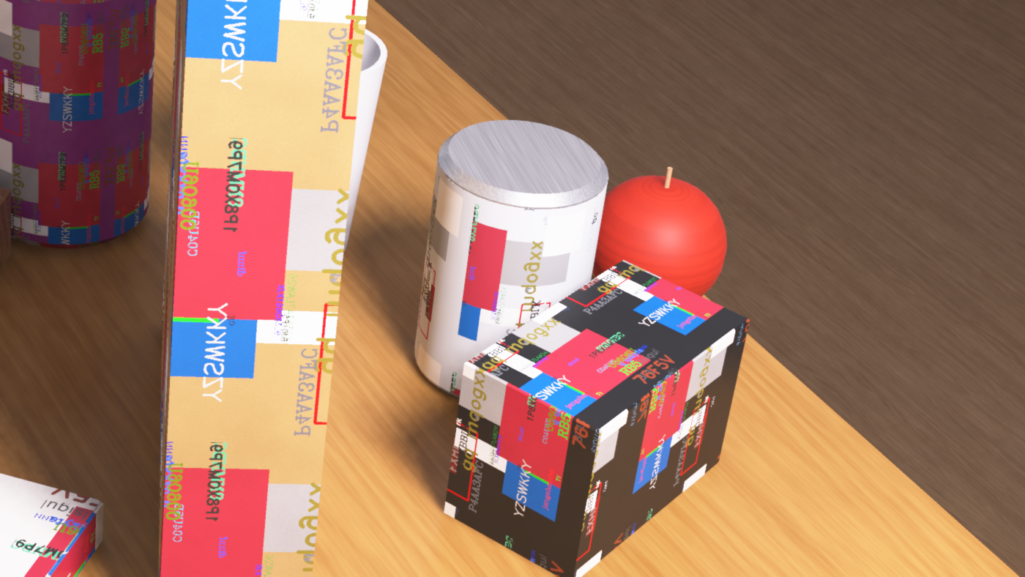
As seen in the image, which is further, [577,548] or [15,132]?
[15,132]

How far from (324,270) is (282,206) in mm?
29

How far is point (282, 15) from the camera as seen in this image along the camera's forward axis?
0.65m

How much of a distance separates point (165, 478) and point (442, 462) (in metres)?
0.18

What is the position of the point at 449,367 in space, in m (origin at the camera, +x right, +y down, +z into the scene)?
(-0.028, 0.035, 0.924)

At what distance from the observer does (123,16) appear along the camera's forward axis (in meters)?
0.94

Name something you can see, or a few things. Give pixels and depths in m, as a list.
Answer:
- can [504, 238]: 0.881 m

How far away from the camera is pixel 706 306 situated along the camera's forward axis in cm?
88.1

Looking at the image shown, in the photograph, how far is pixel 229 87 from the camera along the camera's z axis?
65.8 centimetres

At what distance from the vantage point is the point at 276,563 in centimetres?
76.3

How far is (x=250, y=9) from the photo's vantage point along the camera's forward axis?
2.115 feet

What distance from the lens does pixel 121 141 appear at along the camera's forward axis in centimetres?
97.7

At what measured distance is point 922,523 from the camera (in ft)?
2.95

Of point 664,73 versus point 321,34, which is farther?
point 664,73

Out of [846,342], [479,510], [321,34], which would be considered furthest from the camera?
[846,342]

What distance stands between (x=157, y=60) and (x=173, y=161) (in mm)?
401

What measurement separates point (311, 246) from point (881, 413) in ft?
5.67

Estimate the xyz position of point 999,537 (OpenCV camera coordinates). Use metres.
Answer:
(0.505, 0.259, 2.175)
